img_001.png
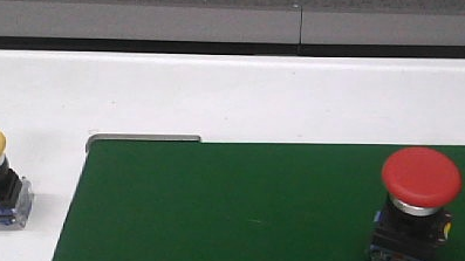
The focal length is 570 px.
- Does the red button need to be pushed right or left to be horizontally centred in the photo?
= left
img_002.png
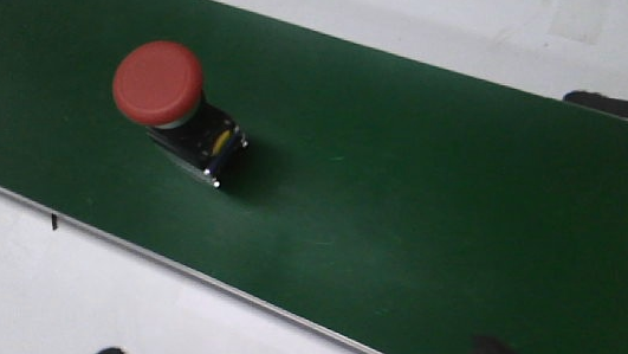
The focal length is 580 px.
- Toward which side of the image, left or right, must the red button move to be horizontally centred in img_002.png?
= right
